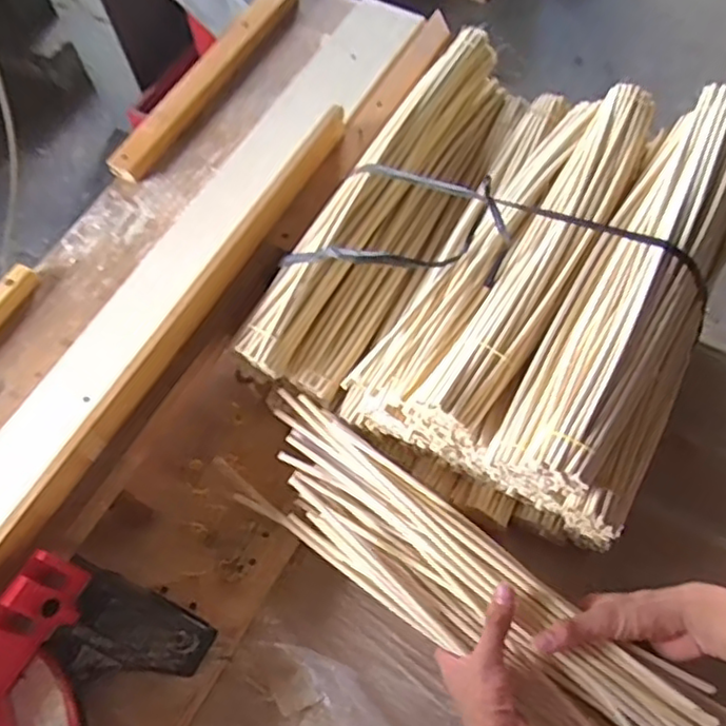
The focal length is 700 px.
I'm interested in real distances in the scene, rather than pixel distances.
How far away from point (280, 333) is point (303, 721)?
392 mm

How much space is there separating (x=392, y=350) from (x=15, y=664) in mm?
439

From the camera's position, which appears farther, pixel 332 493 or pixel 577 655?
pixel 332 493

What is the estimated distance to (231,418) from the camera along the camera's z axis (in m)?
0.82

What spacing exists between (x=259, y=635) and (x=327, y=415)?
0.787 ft

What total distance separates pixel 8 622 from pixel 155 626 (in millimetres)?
138

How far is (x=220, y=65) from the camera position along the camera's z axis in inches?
36.21

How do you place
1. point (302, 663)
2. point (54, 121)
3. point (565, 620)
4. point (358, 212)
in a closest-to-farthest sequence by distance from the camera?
point (565, 620) < point (302, 663) < point (358, 212) < point (54, 121)

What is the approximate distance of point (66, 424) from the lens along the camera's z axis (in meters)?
0.72

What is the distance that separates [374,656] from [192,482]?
27.5cm

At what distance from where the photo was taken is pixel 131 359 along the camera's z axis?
724 mm

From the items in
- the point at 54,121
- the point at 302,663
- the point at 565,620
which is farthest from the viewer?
the point at 54,121

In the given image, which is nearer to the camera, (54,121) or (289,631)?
(289,631)

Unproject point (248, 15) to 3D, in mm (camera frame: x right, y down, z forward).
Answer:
(-144, -441, 939)

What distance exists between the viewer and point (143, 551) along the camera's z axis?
0.74 meters

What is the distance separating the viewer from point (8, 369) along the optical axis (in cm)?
76.7

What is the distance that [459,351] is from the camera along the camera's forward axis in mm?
655

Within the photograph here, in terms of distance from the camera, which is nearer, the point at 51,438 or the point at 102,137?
the point at 51,438

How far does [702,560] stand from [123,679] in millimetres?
641

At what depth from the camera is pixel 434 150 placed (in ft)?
2.94

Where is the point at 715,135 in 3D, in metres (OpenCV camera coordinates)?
(0.374, -0.240, 0.735)

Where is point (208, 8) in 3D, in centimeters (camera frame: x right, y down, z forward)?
(-37.0, -85.0, 178.7)

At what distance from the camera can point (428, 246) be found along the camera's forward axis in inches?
31.84
